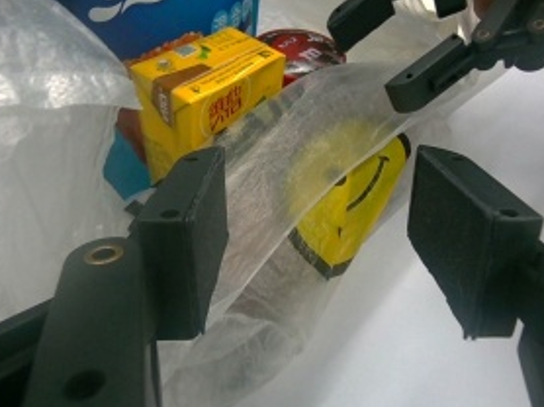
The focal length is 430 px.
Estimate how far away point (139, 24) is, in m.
0.196
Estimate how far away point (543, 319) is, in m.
0.071
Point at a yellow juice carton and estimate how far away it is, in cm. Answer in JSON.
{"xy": [204, 83], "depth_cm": 18.6}
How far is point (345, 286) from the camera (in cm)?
24.8
